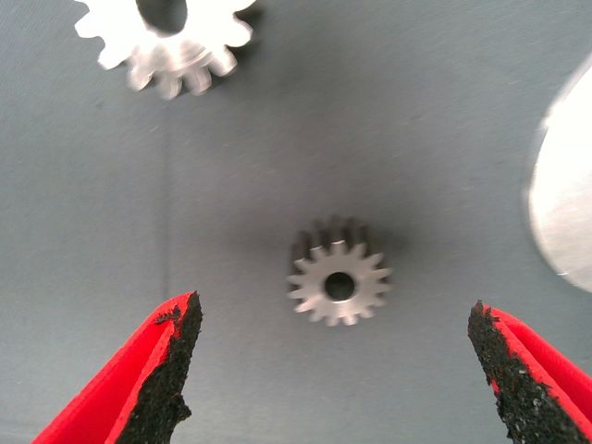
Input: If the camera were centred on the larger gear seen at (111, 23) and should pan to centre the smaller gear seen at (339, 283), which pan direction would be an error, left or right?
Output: left
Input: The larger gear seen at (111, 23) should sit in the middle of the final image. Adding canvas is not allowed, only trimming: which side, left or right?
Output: right
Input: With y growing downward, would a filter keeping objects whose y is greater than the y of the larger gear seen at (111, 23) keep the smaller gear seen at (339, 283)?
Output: yes
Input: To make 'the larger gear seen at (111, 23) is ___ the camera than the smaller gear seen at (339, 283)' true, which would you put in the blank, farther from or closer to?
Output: closer to
